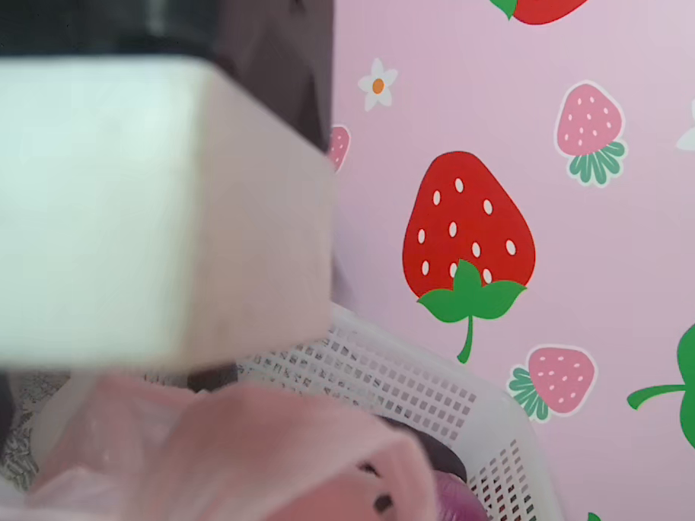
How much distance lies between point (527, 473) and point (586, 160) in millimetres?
285

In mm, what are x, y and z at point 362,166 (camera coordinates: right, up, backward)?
(24, 118, -678)

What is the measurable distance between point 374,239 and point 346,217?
56mm

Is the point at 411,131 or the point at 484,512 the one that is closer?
the point at 484,512

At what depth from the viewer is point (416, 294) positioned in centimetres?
62.3

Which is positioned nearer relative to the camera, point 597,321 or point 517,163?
point 597,321

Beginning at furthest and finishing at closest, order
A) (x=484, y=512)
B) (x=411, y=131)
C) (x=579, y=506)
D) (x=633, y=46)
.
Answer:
(x=411, y=131), (x=579, y=506), (x=633, y=46), (x=484, y=512)

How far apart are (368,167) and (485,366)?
0.281 meters

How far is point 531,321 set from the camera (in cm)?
52.8

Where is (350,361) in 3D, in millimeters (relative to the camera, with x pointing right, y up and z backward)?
(6, -92, -513)

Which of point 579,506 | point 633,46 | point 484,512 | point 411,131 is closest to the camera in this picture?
point 484,512

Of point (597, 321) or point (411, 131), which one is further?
point (411, 131)

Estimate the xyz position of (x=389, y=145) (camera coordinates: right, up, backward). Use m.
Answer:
(0.057, 0.139, -0.650)

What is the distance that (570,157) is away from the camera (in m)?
0.499

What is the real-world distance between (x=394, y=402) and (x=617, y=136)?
33.1 cm

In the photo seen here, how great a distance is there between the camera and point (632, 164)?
46.1 cm

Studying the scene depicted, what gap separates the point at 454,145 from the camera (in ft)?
1.932

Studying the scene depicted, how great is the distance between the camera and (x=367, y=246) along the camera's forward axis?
673 mm

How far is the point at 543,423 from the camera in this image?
0.520 m

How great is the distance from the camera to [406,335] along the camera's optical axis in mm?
633

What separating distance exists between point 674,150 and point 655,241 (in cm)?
8.0

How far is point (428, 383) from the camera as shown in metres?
0.515

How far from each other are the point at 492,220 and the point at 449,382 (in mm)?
174
